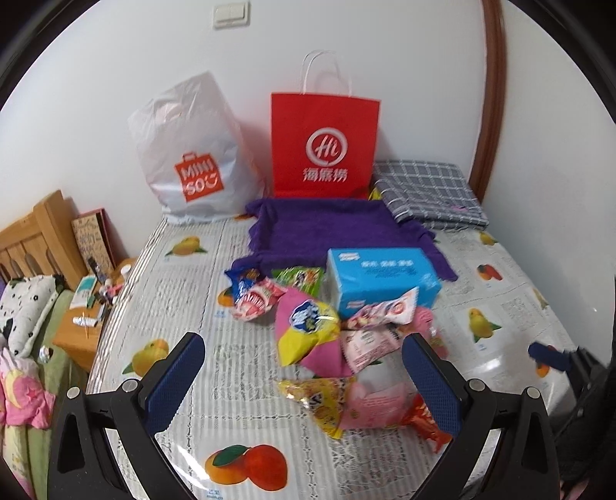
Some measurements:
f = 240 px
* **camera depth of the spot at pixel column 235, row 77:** 41.5 cm.
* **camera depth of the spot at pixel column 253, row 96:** 45.7 cm.
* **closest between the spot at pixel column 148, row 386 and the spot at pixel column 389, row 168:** The spot at pixel column 148, row 386.
